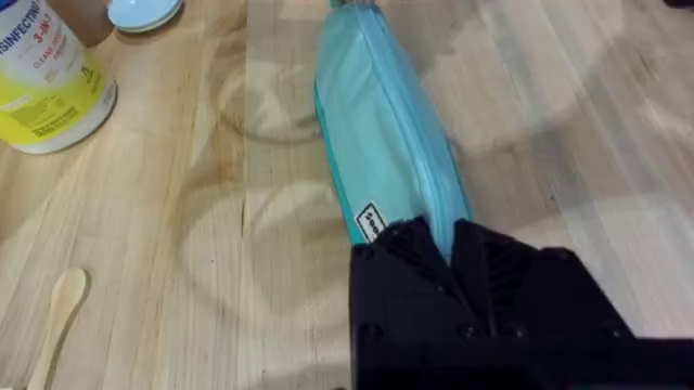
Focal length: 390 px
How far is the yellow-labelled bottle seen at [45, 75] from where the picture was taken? Roughly 30.7 centimetres from the viewpoint.
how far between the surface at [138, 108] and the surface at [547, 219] Looks like 36.1 centimetres.
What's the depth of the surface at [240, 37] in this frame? Roughly 39.8 centimetres.
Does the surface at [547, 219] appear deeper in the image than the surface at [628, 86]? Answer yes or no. no
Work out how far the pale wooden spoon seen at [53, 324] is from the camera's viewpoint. About 28.0 centimetres from the camera.
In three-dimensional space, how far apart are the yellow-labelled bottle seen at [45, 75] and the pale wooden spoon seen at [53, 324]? Approximately 18.9 centimetres.
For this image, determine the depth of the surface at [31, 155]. About 36.1 centimetres from the camera.
